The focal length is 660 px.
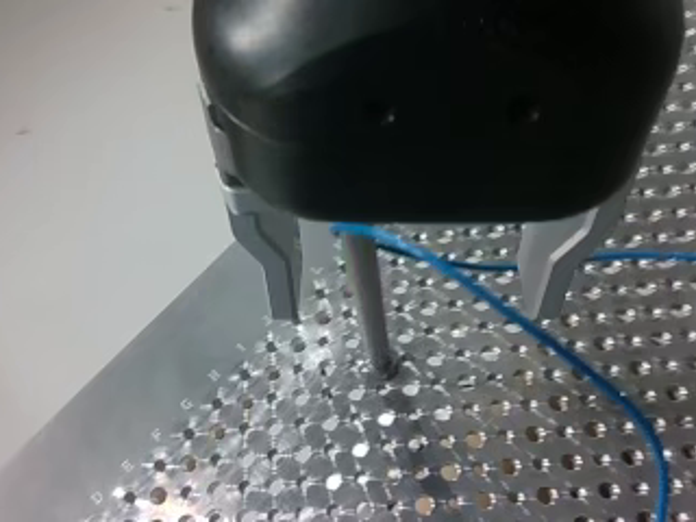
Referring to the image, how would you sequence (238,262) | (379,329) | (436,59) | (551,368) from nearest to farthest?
1. (436,59)
2. (379,329)
3. (551,368)
4. (238,262)

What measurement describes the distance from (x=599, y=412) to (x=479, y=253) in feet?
0.335

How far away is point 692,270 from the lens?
0.345m

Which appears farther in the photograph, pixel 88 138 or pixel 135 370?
pixel 88 138

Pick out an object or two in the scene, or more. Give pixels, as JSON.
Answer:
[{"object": "post", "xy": [362, 303]}]

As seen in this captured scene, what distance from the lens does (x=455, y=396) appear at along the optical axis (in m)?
0.328

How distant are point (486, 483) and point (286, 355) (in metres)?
0.119

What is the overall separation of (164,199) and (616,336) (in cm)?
89.3

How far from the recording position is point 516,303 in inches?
13.61

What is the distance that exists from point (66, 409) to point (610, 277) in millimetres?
293

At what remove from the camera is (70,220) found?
3.542ft

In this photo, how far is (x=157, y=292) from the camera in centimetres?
101.5

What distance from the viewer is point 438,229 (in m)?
0.371

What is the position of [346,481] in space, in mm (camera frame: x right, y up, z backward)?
(-1, -106, -316)

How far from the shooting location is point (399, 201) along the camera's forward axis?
0.296 feet

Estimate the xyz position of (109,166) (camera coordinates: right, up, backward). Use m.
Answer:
(-0.397, 0.158, -1.121)

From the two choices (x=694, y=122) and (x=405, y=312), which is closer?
(x=405, y=312)

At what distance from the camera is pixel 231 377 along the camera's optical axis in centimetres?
34.4
